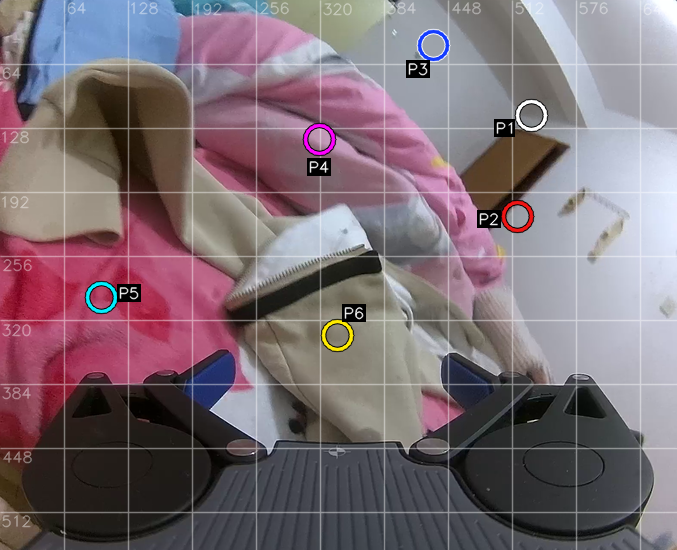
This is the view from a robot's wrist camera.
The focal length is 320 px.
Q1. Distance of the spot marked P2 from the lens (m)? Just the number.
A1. 2.10

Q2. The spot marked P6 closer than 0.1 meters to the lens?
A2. nope

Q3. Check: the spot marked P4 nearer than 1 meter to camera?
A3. yep

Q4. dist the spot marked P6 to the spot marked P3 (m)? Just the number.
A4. 2.84

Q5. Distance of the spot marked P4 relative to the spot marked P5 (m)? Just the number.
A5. 0.40

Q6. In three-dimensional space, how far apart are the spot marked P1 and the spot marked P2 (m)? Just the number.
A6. 1.35

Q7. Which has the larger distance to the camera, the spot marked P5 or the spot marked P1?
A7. spot marked P1

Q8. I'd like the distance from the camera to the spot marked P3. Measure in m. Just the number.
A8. 2.08

